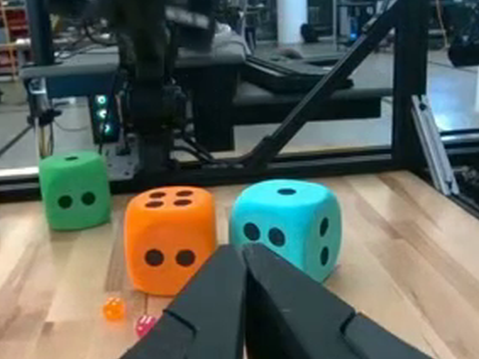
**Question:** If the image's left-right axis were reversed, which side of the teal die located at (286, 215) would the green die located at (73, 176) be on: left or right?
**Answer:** right

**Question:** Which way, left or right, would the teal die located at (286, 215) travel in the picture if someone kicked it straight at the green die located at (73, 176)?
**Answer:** left

